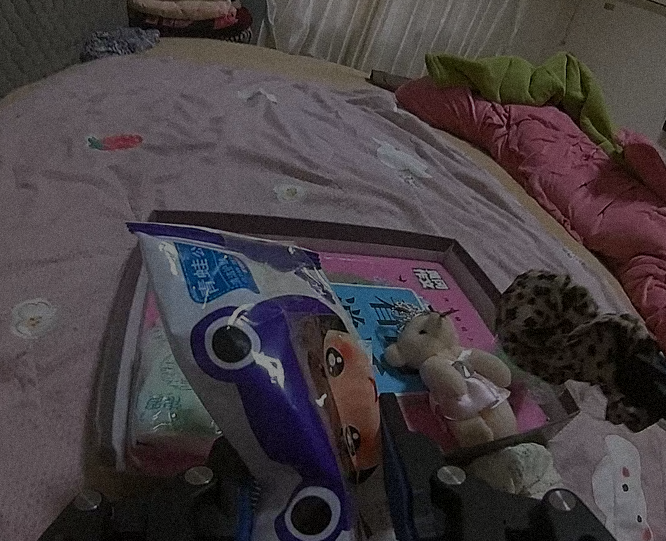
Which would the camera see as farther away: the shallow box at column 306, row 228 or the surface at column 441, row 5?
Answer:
surface at column 441, row 5
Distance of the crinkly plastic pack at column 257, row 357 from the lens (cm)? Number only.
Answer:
7.3
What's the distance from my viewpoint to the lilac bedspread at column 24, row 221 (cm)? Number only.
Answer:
24.6
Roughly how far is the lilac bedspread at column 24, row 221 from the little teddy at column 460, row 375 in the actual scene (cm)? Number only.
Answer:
36.7
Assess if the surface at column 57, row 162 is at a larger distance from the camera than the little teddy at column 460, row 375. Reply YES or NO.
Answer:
YES.
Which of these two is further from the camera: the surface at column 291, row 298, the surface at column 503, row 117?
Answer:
surface at column 503, row 117
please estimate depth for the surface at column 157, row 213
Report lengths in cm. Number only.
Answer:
28.8
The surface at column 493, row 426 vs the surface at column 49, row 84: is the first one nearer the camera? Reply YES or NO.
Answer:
YES.
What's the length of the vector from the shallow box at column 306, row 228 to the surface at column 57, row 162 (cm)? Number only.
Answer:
29.8
